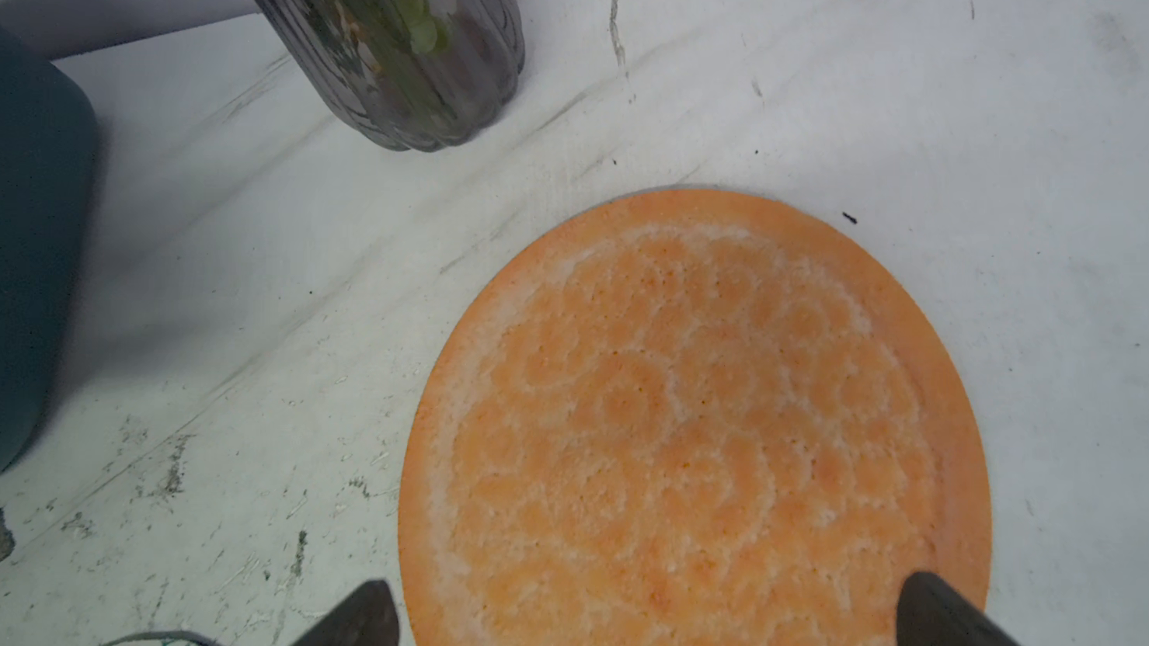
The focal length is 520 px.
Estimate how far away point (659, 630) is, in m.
0.18
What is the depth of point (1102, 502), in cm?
18.1
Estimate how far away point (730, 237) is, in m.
0.23
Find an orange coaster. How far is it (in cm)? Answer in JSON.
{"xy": [694, 462], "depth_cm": 19.9}
